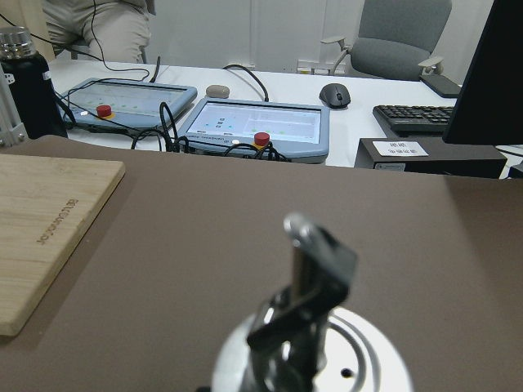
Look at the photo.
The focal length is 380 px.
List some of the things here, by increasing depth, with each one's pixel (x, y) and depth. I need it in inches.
- wooden cutting board: [47, 205], 15.7 in
- black monitor: [487, 109], 19.4 in
- black bottle: [26, 71], 22.7 in
- black computer box: [466, 160], 24.2 in
- black keyboard: [396, 121], 32.0 in
- black computer mouse: [335, 95], 36.8 in
- gray office chair: [80, 45], 56.5 in
- gray office chair: [395, 39], 75.5 in

